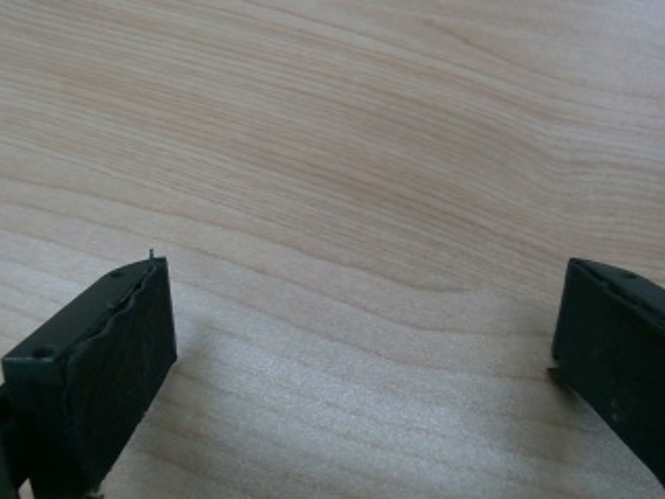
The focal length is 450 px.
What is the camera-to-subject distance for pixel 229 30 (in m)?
0.156

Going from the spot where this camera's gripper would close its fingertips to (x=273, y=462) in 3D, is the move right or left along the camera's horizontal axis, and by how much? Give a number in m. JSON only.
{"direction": "left", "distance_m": 0.019}

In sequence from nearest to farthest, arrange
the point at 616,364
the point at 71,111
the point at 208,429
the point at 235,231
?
1. the point at 616,364
2. the point at 208,429
3. the point at 235,231
4. the point at 71,111

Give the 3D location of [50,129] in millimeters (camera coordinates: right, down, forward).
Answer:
(-85, -36, 134)

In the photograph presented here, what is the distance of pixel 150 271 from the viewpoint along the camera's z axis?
0.079 metres

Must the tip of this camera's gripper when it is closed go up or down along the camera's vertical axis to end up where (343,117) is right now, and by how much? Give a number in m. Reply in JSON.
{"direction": "up", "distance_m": 0.046}

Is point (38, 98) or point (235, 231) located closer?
point (235, 231)

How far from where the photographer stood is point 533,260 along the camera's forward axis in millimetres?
114

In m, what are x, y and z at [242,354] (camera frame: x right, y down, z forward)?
(-0.021, 0.024, 0.102)

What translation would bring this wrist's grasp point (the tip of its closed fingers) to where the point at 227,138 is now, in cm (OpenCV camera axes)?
(-3.8, -3.9, 2.0)

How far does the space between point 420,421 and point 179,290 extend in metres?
0.064

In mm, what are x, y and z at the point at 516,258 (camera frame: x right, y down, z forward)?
(46, 2, 114)

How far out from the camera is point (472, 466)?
0.092m

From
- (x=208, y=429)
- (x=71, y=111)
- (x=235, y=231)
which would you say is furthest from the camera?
(x=71, y=111)

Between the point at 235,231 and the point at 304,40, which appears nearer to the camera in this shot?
the point at 235,231

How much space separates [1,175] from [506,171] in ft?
0.468

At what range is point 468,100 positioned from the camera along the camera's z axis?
0.140m

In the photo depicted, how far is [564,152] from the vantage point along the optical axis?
0.427 ft

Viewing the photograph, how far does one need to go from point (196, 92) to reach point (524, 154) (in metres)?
0.101

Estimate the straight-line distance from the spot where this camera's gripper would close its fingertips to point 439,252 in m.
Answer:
0.021

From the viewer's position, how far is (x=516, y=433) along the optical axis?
0.312 ft

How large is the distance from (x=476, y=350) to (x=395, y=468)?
0.032 metres

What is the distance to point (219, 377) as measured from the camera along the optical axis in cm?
10.0

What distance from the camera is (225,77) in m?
0.144

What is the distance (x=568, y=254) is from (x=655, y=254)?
22 mm

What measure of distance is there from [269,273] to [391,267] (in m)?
0.030

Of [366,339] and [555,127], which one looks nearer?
[366,339]
